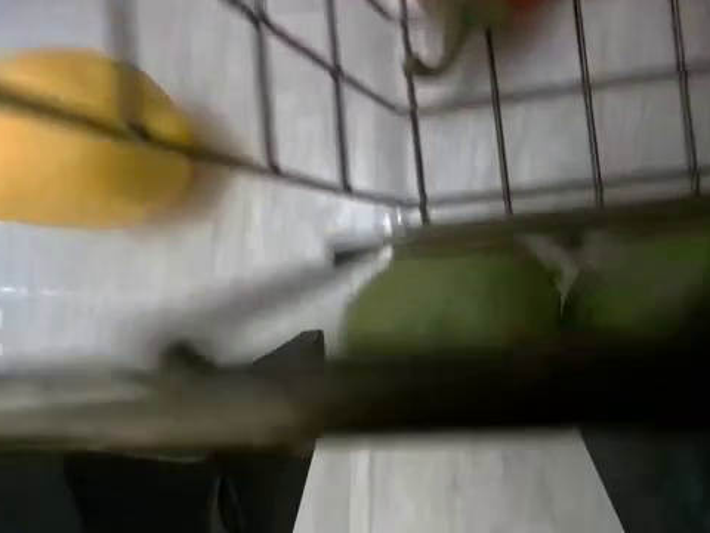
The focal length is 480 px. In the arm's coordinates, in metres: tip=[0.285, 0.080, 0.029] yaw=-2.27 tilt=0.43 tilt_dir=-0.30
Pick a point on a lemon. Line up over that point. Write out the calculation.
Lemon: at (34, 171)
Spot straight below the gripper: (443, 354)
Gap right in the image ≈ -0.101 m
Gap up in the image ≈ 0.046 m
Image right, in the arm's axes = (cos(yaw), sin(yaw)) = (cos(-2.27), sin(-2.27)) = (-0.644, -0.765)
Image up, in the arm's axes = (-sin(yaw), cos(yaw)) = (0.765, -0.644)
Move = gap right · image right + gap up · image up = -0.101 · (-0.644, -0.765) + 0.046 · (0.765, -0.644) = (0.100, 0.048) m
Goal = tip + move = (0.285, 0.080) + (0.100, 0.048) = (0.385, 0.128) m
Distance to move = √(0.100² + 0.048²) = 0.111 m
Lined up before the move (within 0.02 m)? 0.111 ≥ 0.02, so no
